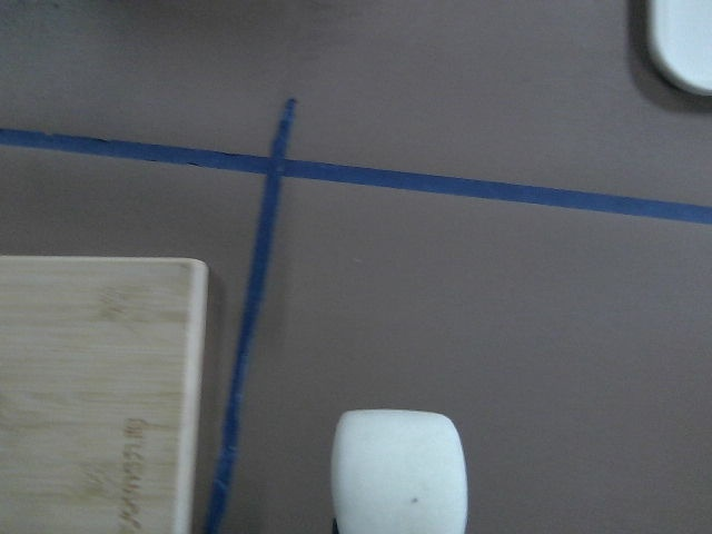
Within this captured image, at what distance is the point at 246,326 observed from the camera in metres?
0.29

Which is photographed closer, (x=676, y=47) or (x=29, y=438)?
(x=29, y=438)

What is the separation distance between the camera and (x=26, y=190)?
297 mm

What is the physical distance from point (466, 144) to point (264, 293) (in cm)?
14.4

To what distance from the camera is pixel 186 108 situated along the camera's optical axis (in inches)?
11.79

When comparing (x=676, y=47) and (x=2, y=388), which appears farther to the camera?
(x=676, y=47)

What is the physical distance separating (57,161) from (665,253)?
0.35 metres

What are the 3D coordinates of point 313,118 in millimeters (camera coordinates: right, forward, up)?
(-25, 298, 87)

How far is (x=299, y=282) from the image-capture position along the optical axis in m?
0.29

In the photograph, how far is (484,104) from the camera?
0.30m

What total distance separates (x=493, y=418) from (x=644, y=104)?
201mm

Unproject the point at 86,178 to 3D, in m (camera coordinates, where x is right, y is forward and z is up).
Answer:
(-0.156, 0.298, 0.053)

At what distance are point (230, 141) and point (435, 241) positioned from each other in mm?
131

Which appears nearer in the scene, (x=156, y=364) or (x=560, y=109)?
(x=156, y=364)

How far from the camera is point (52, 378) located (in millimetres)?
276

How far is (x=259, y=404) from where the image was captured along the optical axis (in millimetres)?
288

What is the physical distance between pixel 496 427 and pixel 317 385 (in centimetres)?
10.3

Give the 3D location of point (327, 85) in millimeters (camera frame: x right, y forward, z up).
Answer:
(-17, 299, 107)

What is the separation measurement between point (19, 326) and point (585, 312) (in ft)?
1.02

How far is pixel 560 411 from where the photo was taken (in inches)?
11.38

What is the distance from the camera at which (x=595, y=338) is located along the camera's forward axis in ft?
0.95
